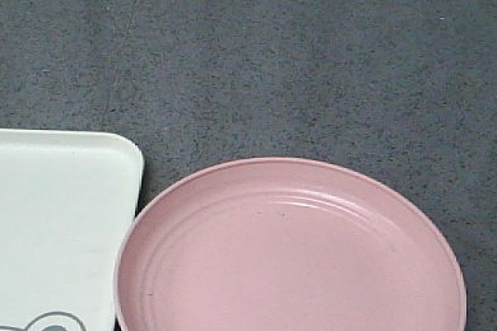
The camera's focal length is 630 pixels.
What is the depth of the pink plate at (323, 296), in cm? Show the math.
Real span: about 19.3 cm
Endpoints: (116, 296), (464, 296)
Apparent span = 464 - 116 = 348 px
Distance = focal length * real span / apparent span = 630 * 19.3 / 348 = 34.9 cm
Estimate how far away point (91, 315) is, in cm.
36.9
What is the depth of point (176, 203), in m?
0.407
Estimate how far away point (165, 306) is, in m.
0.372
